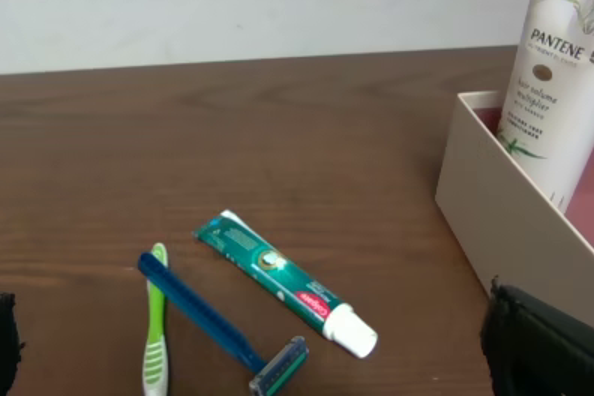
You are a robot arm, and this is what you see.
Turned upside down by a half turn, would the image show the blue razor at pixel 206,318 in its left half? No.
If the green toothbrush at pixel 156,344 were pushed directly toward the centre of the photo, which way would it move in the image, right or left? Right.
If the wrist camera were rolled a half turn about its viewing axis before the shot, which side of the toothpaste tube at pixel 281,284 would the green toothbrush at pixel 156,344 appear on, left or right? Right.
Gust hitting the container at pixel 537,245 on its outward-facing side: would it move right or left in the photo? Left.
